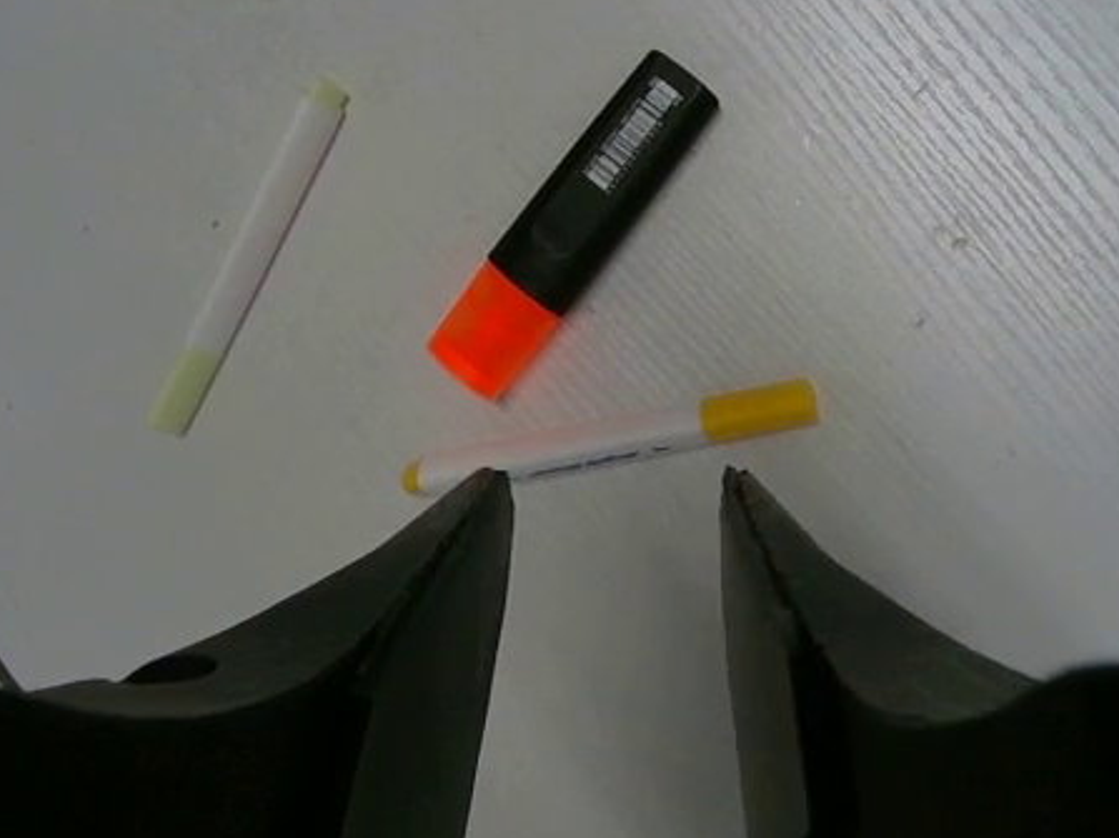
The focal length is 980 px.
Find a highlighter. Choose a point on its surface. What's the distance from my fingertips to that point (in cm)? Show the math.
Where the fingertips would meet: at (614, 494), depth: about 14.9 cm
Highlighter: at (569, 231), depth: about 26.7 cm
Forward = object depth - fingertip depth = 26.7 - 14.9 = 11.8 cm
Right of the fingertips: about -1.7 cm
Down from the fingertips: about -5.8 cm
Distance = sqrt(forward^2 + right^2 + down^2) = sqrt(11.8^2 + (-1.7)^2 + (-5.8)^2) = 13.3 cm
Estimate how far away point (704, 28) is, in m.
0.27
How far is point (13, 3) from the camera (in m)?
0.32
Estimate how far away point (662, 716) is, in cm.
28.7
